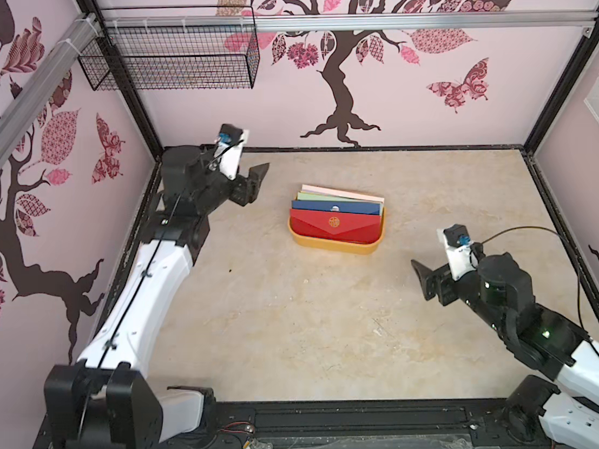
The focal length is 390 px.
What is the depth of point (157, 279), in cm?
49.7
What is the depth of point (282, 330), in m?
0.884
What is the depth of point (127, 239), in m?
1.087
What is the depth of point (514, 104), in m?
1.163
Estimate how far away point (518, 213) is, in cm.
107.4
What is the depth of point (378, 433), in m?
0.746
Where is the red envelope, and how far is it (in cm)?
(324, 225), 94.8 cm
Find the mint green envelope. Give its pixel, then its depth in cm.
(302, 196), 102.6 cm
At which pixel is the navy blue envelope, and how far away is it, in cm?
(354, 208), 98.5 cm
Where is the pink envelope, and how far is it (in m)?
(324, 191), 1.048 m
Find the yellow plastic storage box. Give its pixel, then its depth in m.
(309, 240), 0.959 m
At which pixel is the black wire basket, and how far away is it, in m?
(111, 61), 1.010 m
